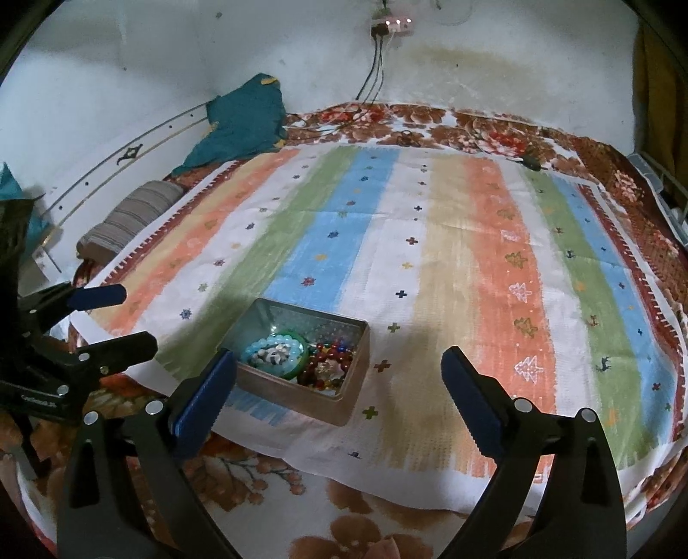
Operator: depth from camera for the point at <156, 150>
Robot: 847 millimeters
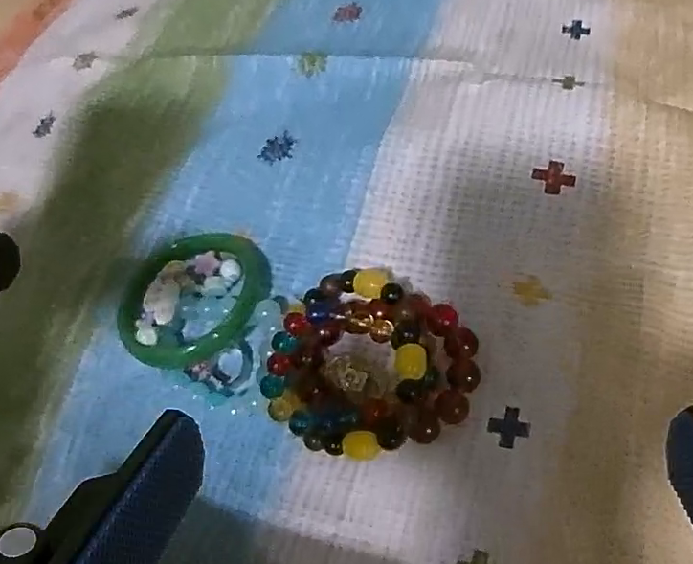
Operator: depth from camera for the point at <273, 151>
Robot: 303 millimeters
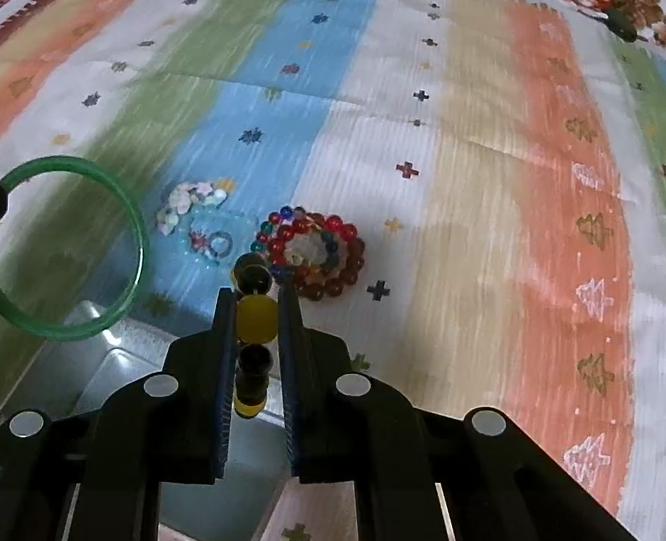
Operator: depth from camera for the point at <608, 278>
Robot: 329 millimeters
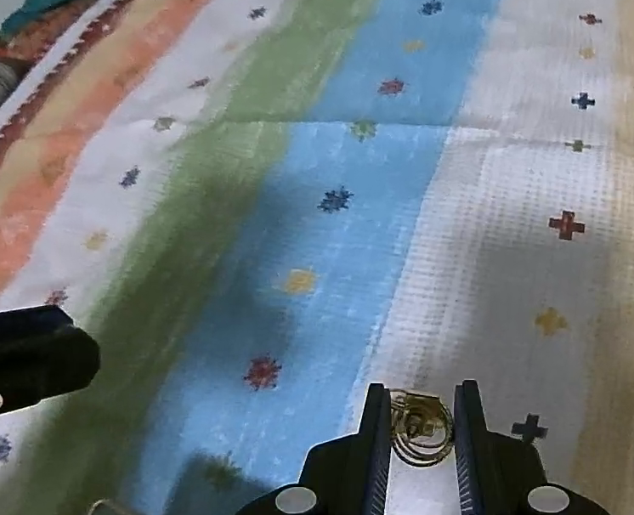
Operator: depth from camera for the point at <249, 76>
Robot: 441 millimeters
